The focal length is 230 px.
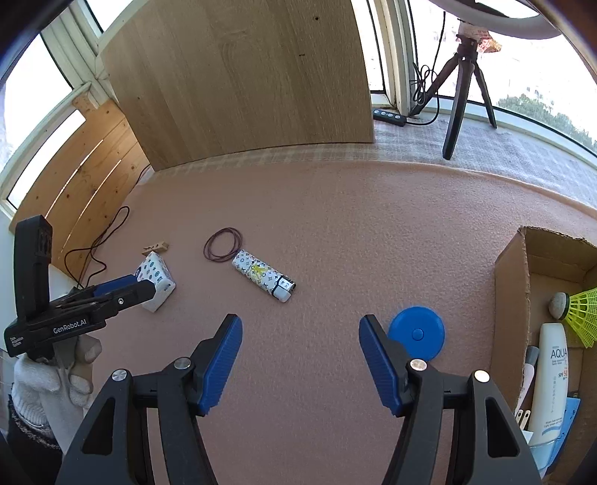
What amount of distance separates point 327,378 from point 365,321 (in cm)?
10.1

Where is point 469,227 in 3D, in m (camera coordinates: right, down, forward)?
(0.186, -0.035, 0.201)

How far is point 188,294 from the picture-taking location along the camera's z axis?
10.47 inches

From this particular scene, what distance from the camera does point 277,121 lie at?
1.071 feet

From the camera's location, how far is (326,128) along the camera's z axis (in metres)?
0.314

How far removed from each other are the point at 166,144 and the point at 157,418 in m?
0.535

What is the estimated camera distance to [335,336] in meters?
0.195

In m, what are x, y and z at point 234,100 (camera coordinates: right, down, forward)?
(-0.110, -0.268, 0.310)

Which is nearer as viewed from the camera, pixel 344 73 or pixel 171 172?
pixel 344 73

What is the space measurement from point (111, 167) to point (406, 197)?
2.292 feet

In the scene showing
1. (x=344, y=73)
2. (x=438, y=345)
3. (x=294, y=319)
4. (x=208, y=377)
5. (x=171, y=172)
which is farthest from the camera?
(x=171, y=172)

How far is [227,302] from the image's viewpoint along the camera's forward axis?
9.59 inches

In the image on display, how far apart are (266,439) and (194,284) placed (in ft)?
0.654

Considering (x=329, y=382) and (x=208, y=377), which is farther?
(x=329, y=382)

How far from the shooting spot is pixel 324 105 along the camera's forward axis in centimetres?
28.3

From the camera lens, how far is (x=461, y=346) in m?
0.154

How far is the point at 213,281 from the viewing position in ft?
0.863

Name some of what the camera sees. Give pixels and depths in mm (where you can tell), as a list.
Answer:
- cardboard box (511,299)
- sunscreen tube (548,376)
- wooden panel (242,81): 278 mm
- black tripod (462,85)
- yellow shuttlecock (579,309)
- blue round disc (417,333): 163 mm
